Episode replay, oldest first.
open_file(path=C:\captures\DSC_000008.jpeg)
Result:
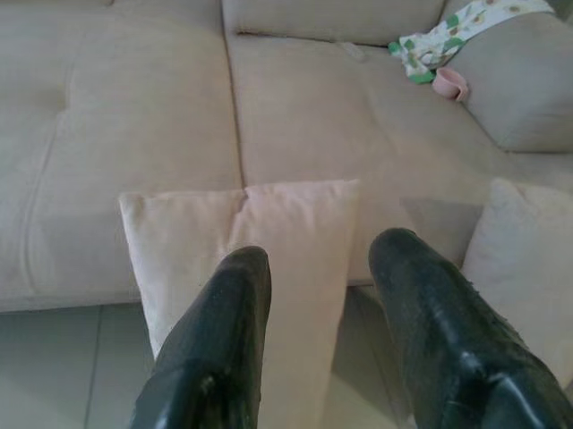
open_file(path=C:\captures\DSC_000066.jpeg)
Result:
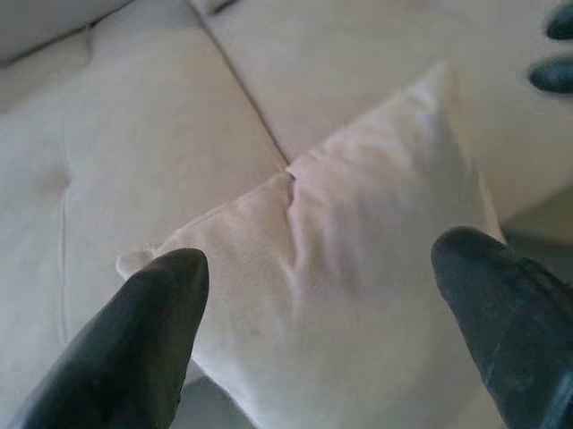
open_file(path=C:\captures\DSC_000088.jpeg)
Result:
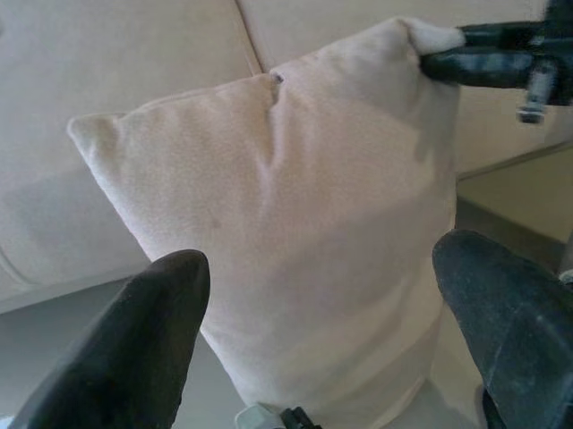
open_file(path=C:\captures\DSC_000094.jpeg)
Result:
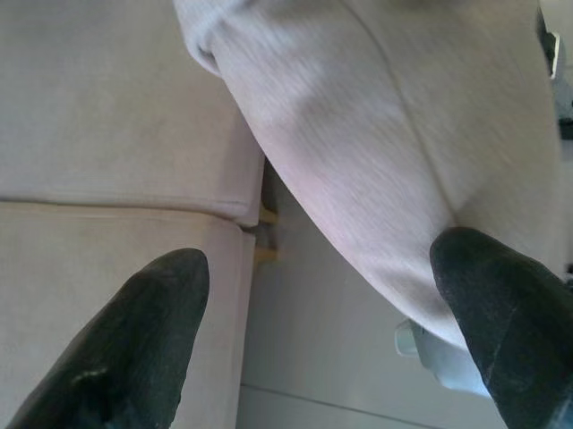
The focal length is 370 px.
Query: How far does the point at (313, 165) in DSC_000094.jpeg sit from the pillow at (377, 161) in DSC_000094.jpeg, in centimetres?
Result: Around 1.9 cm.
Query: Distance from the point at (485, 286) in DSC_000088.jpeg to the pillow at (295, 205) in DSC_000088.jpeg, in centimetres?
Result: Around 16.4 cm.
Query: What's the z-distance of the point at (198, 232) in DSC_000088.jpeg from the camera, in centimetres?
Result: Around 23.2 cm.
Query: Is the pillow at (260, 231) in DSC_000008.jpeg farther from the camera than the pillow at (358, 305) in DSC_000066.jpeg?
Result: Yep.
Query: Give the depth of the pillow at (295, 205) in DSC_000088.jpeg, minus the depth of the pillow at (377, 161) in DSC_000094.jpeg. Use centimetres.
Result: 13.6 cm.
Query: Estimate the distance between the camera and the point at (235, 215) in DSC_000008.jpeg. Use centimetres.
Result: Around 43.8 cm.
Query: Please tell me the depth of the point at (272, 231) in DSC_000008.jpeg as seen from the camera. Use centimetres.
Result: Around 43.7 cm.
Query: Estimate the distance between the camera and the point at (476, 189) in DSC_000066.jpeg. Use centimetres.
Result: Around 26.1 cm.
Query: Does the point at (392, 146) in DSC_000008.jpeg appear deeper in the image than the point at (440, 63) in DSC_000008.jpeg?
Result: Nope.
